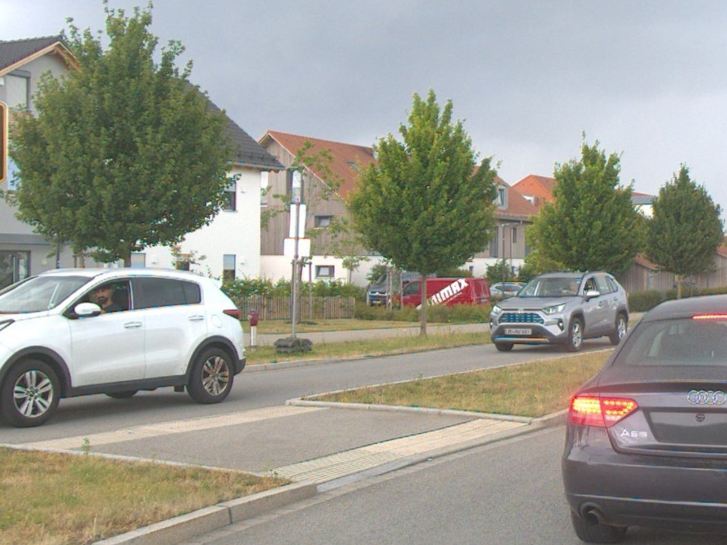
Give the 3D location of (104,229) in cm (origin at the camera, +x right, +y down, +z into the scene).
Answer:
(-505, -81, 2272)

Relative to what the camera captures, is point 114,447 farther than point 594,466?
Yes

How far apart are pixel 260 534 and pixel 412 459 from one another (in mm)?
2903

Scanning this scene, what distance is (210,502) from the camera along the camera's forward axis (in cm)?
750

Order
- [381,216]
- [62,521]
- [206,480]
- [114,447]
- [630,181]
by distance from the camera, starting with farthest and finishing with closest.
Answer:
1. [630,181]
2. [381,216]
3. [114,447]
4. [206,480]
5. [62,521]

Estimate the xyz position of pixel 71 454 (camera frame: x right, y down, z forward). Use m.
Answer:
(-2.51, 1.50, 10.02)

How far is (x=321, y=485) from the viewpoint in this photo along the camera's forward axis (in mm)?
8592

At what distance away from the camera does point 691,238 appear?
171 feet

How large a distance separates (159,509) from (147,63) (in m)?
17.6

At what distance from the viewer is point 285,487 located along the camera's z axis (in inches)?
320

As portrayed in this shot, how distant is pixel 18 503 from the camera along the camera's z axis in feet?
25.3

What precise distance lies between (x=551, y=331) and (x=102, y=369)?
12.1m

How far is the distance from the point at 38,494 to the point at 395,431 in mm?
4155

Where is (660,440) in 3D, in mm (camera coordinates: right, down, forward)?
(1482, 803, 5482)

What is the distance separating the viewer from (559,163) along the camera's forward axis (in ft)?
144

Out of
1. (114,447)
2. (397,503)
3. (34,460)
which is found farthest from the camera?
(114,447)

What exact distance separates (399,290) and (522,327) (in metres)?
26.9

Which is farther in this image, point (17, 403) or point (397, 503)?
point (17, 403)

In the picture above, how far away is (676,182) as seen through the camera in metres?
54.0

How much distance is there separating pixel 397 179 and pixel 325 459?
23.7 m

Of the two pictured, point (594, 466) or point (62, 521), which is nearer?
point (594, 466)

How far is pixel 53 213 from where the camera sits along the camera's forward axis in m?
22.8

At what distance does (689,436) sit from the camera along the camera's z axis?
535 centimetres
